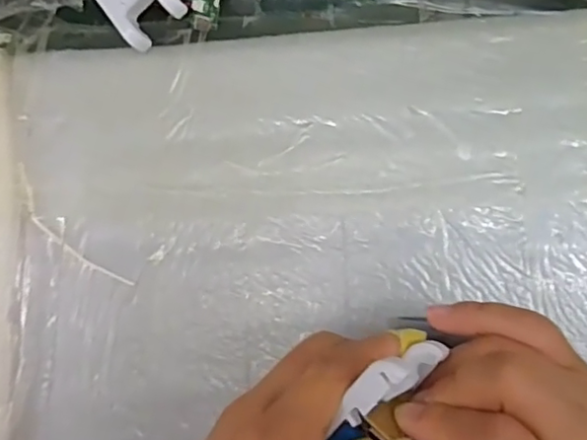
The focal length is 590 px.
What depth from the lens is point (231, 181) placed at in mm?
344

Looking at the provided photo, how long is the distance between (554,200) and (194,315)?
0.213m

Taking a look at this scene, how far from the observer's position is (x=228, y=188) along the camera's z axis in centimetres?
34.4

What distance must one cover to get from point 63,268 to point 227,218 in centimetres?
9.4

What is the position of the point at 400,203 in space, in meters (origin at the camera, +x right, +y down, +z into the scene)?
(0.062, -0.010, 0.331)

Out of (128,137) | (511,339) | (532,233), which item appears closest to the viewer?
(511,339)

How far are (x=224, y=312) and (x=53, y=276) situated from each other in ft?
0.318

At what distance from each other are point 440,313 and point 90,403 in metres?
0.204

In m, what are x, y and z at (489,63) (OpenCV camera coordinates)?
(0.115, -0.092, 0.329)

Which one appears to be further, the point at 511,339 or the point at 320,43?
the point at 320,43

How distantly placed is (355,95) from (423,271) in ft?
0.356

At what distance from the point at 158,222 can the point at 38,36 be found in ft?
0.443

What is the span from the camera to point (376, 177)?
33.2 centimetres

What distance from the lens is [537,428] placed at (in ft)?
0.653

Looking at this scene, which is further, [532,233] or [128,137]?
[128,137]

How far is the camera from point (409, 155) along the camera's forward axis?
13.00 inches

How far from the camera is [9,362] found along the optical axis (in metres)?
0.338

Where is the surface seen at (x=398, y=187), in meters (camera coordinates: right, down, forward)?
(0.061, -0.019, 0.331)

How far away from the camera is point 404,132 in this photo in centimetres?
33.0

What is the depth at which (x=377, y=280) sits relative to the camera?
0.333m

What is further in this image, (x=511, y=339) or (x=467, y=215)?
(x=467, y=215)

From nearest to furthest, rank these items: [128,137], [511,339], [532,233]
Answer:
[511,339], [532,233], [128,137]

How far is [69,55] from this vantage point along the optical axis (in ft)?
1.178
